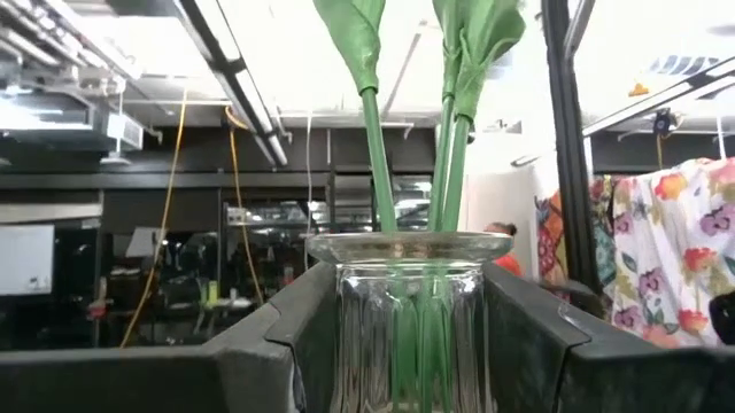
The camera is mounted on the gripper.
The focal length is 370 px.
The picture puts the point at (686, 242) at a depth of seven feet.
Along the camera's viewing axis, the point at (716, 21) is nine feet out.
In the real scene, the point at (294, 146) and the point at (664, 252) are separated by fourteen feet, point to point.
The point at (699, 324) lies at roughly six feet from the camera.
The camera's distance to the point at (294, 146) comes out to seventeen feet.
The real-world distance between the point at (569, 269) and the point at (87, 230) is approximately eighteen feet.
